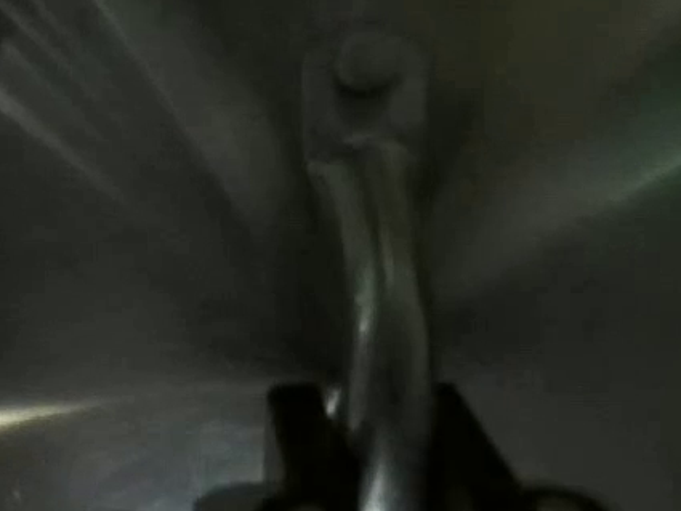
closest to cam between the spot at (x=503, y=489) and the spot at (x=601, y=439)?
spot at (x=503, y=489)
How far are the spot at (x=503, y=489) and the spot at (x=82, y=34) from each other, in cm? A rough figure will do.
10
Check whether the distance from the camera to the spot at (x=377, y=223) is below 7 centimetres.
Nope
